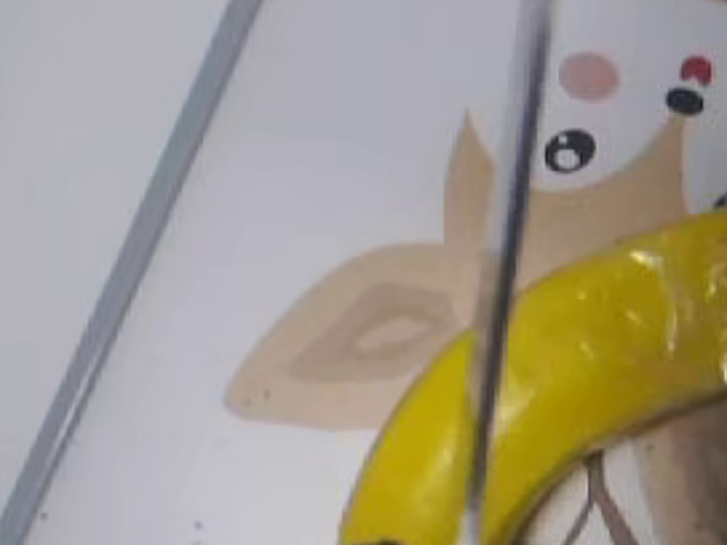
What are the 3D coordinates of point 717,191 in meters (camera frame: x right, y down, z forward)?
(0.075, -0.017, 0.274)

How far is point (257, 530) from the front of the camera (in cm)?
29.7

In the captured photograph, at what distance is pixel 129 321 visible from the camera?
315mm

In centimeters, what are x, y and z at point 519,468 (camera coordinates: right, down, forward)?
(3.0, 3.7, 24.8)

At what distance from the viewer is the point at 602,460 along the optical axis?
27.4 centimetres

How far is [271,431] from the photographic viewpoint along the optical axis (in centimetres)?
29.9

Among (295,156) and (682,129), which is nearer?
(682,129)

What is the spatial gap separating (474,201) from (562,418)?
64mm

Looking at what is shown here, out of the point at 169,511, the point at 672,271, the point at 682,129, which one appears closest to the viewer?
the point at 672,271

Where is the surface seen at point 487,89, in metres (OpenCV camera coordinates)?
(0.028, -0.041, 0.294)

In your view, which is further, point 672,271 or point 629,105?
point 629,105

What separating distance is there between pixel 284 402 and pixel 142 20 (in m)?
0.102

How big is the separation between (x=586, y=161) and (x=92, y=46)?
0.128 m

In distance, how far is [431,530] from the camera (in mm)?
248

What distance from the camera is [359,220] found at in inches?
11.78

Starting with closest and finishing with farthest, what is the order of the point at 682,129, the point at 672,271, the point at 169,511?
the point at 672,271 < the point at 682,129 < the point at 169,511

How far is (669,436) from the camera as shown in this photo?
27.0cm

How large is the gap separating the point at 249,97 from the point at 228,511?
97 millimetres

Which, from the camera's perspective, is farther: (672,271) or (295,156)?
(295,156)

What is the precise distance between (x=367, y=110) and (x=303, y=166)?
0.065ft

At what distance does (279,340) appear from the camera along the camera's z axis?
30.2 centimetres

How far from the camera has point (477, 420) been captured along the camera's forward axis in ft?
0.827

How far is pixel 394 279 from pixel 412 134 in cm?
3.3
